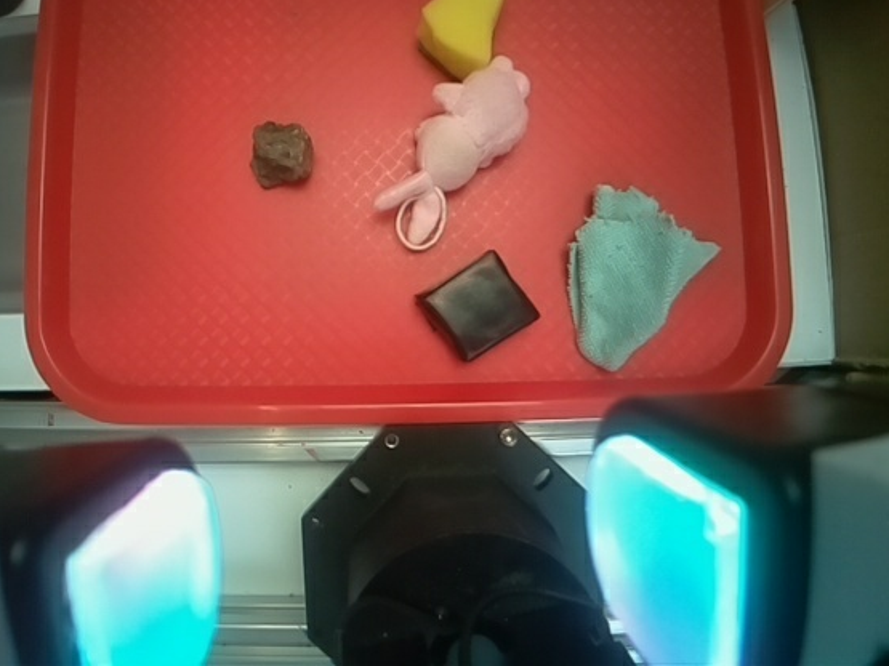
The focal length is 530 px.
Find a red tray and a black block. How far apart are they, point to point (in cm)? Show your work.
Red tray: pixel (141, 328), depth ~ 28.3 cm
Black block: pixel (476, 306), depth ~ 26.3 cm
Difference in the image plane ~ 17.9 cm
Depth difference = 28.3 - 26.3 = 2.0 cm
Straight-line distance = sqrt(difference in the image plane**2 + depth difference**2) = sqrt(17.9**2 + 2.0**2) = 18.0 cm
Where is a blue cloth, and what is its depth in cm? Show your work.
Pixel: (630, 276)
Edge pixels: (576, 331), (664, 213)
Apparent span = sqrt((664 - 576)**2 + (331 - 213)**2) = 147 px
Physical span ~ 7.4 cm
Distance from the camera = focal length * physical span / apparent span = 530 * 7.4 / 147 = 26.7 cm
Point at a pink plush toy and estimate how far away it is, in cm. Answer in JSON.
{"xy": [463, 141], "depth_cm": 25.7}
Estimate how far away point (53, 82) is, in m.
0.28
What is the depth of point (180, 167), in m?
0.29
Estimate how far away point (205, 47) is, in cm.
29.1
